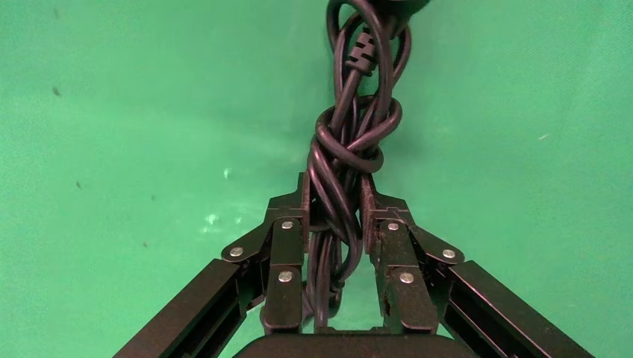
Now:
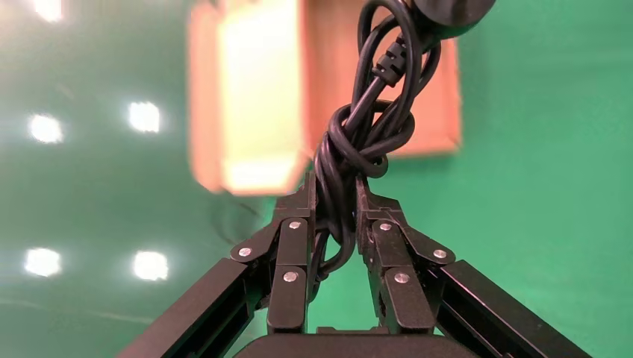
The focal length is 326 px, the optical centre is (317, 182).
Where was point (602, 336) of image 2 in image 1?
[432, 229]
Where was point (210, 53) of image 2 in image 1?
out of view
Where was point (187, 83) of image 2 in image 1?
out of view
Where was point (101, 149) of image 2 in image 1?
out of view
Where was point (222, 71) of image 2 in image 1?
out of view
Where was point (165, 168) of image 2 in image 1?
out of view
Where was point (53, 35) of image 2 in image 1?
out of view
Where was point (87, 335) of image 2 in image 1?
out of view
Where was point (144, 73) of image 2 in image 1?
out of view
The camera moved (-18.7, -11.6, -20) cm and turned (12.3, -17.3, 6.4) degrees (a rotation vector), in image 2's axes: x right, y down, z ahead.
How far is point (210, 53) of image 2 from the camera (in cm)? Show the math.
Same point in image 1: out of view, so can't triangulate
Depth by eye ≈ 52.1 cm
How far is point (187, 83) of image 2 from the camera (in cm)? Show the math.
Same point in image 1: out of view, so can't triangulate
Depth by eye ≈ 54.1 cm
